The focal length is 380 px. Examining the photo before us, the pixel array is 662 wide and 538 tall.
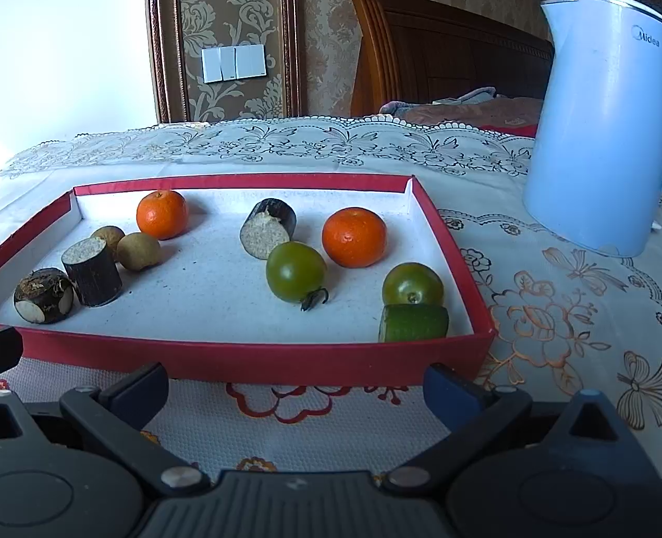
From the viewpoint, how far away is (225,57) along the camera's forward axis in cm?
84.0

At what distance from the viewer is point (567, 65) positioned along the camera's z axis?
10.32 inches

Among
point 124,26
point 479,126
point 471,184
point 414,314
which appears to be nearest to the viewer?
point 414,314

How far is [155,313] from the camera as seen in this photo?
0.214 meters

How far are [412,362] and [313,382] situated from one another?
1.81 inches

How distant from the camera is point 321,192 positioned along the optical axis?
1.026ft

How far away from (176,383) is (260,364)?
0.048 metres

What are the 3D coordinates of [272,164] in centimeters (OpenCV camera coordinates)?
(-6.4, -11.7, 42.4)

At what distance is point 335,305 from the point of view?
224 mm

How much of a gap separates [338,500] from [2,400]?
0.073 m

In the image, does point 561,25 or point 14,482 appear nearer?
point 14,482

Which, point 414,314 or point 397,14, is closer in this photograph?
point 414,314

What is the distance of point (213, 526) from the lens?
42 millimetres

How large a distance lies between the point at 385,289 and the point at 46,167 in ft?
1.911

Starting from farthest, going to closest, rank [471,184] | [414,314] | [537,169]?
1. [471,184]
2. [537,169]
3. [414,314]

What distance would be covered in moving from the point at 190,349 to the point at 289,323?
0.219ft

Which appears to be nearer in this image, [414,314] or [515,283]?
[414,314]

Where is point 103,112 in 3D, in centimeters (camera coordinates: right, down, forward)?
(-53.6, -38.0, 76.4)

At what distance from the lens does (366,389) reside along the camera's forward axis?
6.95 inches

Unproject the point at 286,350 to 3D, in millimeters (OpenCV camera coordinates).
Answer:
(-18, 33, 155)

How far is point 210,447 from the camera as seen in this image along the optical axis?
5.78 inches

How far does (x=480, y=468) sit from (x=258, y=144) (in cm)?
50.2

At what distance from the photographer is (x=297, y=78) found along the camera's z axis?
1005mm
